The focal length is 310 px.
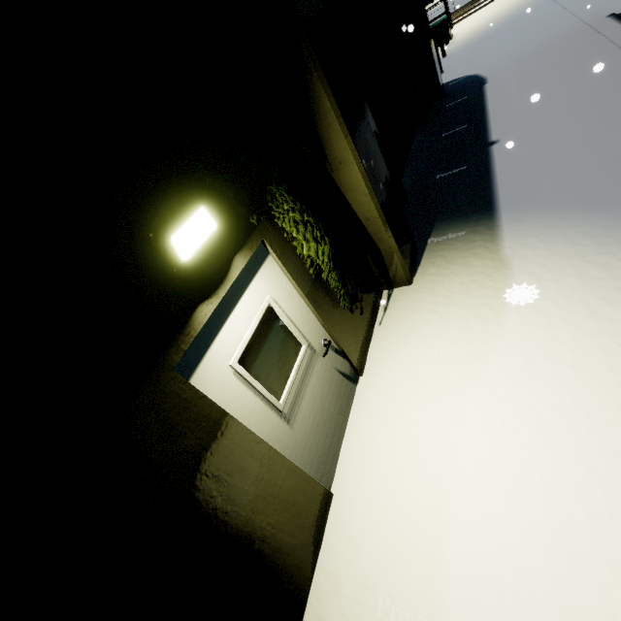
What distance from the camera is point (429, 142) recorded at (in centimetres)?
902

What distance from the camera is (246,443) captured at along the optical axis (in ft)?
8.25

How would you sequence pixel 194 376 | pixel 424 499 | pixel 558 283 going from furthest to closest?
1. pixel 558 283
2. pixel 424 499
3. pixel 194 376

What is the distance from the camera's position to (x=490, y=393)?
3.32m

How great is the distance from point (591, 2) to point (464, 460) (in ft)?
55.4

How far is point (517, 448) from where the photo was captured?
112 inches

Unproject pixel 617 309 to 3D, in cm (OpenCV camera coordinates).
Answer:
(321, -2, 324)

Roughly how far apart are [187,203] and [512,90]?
10479 millimetres

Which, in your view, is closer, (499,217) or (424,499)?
(424,499)

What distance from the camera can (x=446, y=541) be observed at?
2.65 metres

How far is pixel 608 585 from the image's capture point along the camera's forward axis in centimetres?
208

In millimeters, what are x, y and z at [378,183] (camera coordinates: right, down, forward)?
(970, -1795, 4402)

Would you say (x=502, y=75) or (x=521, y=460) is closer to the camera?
(x=521, y=460)

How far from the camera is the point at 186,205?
2.22 meters

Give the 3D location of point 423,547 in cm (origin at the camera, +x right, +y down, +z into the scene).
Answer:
(98, 206, 270)

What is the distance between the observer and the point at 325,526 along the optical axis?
10.5ft

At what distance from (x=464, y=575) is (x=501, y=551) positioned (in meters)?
0.35

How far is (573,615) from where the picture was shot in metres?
2.07

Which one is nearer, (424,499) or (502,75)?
(424,499)

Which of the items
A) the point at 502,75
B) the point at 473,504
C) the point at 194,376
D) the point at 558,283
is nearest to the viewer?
the point at 194,376

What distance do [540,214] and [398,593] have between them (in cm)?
520

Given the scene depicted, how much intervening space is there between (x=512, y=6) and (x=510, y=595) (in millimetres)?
24121

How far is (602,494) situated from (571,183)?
4.61 meters
